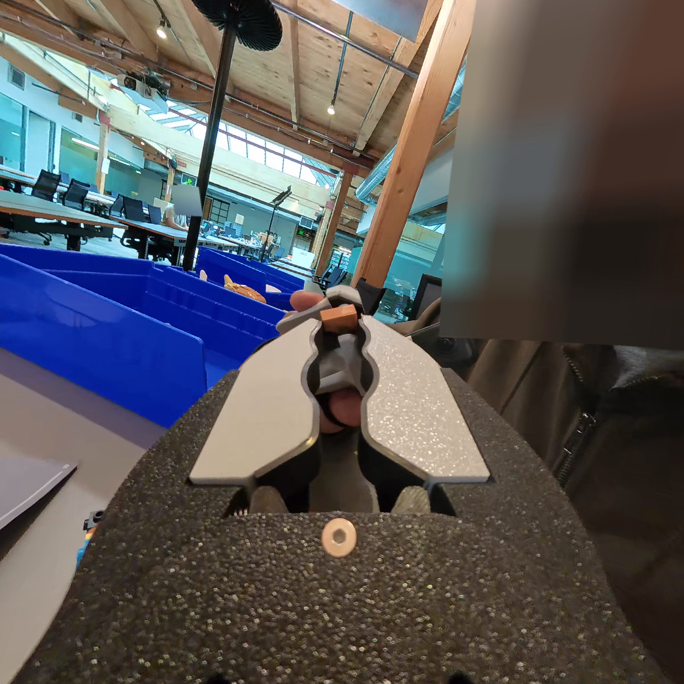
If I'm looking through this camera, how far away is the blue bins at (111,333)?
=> 0.253 metres.
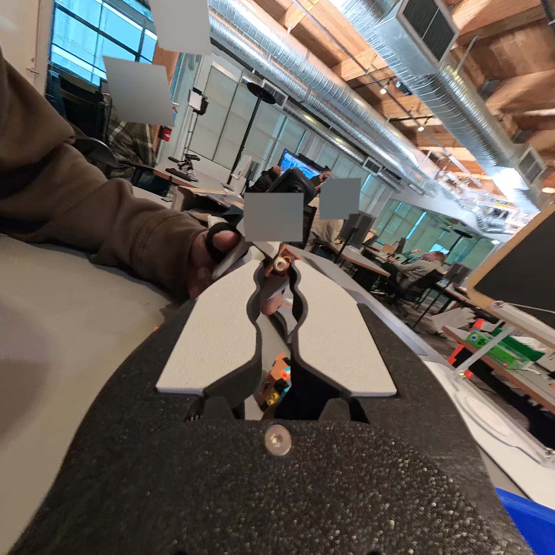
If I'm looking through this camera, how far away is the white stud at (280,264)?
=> 0.151 metres.
